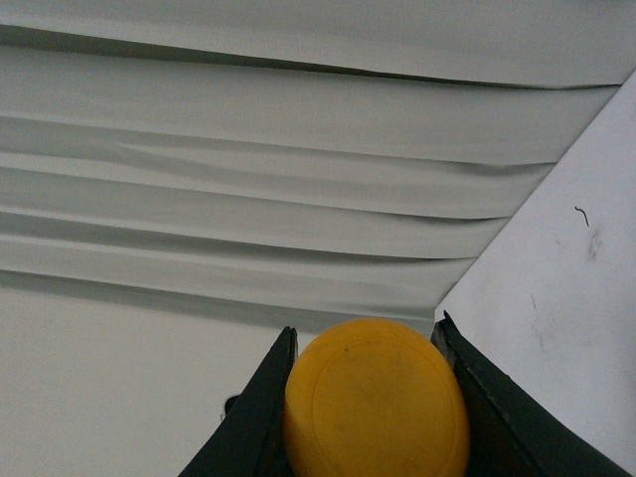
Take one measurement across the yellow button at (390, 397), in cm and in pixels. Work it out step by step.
True span ≈ 3.4 cm
Opposite edges: (285, 397), (461, 397)
Apparent span = 461 − 285 = 176 px
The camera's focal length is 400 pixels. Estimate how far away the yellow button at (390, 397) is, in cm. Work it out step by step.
Depth = focal length × true span / apparent span = 400 × 3.4 / 176 = 7.7 cm
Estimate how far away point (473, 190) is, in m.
0.502
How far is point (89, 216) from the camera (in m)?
0.563
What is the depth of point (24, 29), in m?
0.330
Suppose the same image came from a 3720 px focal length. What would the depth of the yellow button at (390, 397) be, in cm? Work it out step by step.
Depth = focal length × true span / apparent span = 3720 × 3.4 / 176 = 71.9 cm
